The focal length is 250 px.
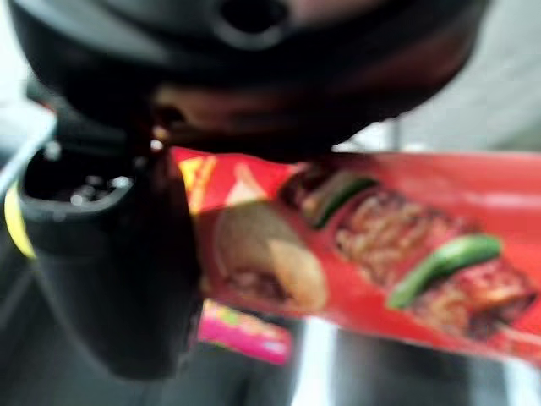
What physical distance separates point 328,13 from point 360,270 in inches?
2.39

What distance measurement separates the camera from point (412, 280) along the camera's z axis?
0.068 metres

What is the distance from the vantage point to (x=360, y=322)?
0.075 meters

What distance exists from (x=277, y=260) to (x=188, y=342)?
1.64 inches

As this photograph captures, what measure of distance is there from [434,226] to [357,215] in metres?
0.020

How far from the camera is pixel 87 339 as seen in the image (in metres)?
0.071

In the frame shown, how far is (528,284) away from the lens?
0.060 m

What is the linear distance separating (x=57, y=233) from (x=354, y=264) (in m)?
0.073

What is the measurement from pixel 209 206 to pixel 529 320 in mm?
91

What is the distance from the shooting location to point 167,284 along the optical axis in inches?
2.85

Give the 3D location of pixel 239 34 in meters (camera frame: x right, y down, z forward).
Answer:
(-0.005, -0.032, 0.046)

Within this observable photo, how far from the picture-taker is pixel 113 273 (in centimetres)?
5.9

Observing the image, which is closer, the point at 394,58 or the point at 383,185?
the point at 394,58

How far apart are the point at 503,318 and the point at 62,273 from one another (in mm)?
108

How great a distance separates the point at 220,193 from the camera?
0.084 meters

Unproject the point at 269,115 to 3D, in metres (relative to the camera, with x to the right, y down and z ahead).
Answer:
(0.000, -0.023, 0.060)

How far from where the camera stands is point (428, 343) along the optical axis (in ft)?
0.248

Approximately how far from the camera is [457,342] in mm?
72

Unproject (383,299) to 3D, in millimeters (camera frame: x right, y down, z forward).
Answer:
(32, 25, 71)

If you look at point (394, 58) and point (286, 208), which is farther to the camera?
point (286, 208)
